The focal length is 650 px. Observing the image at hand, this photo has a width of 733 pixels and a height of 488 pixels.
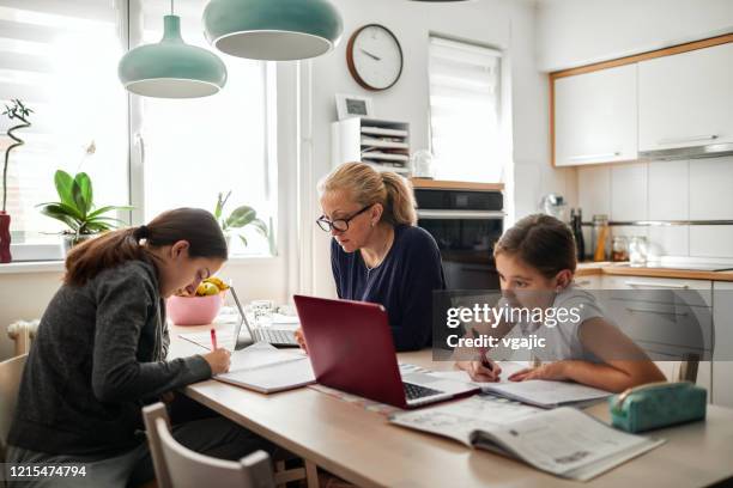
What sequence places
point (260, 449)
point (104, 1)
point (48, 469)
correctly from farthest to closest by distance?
point (104, 1), point (260, 449), point (48, 469)

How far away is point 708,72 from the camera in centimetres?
358

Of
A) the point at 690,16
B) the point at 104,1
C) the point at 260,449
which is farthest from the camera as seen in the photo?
the point at 690,16

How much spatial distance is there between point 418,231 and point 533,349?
601mm

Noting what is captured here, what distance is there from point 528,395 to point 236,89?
2532 millimetres

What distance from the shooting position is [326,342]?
4.75 ft

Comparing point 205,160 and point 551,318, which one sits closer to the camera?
point 551,318

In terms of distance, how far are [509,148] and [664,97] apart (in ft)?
3.15

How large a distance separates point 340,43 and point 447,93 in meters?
0.88

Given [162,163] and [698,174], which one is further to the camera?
[698,174]

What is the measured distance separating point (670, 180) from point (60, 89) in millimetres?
3420

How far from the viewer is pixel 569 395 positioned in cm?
133

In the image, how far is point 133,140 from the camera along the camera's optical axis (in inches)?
118

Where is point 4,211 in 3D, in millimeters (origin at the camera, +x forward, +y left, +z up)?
(2615, 1447, 132)

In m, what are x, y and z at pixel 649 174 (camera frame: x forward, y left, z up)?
(4.14, -1.79, 0.44)

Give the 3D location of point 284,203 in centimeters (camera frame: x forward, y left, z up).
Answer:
(339, 42, 21)

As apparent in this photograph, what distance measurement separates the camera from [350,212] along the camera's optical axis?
7.06ft

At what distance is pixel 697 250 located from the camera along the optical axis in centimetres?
389

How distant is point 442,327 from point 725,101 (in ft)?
8.16

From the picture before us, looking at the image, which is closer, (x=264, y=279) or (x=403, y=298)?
(x=403, y=298)

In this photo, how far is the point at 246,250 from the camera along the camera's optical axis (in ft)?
11.1

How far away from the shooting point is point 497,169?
4.36 m

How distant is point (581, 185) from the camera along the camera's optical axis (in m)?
4.58
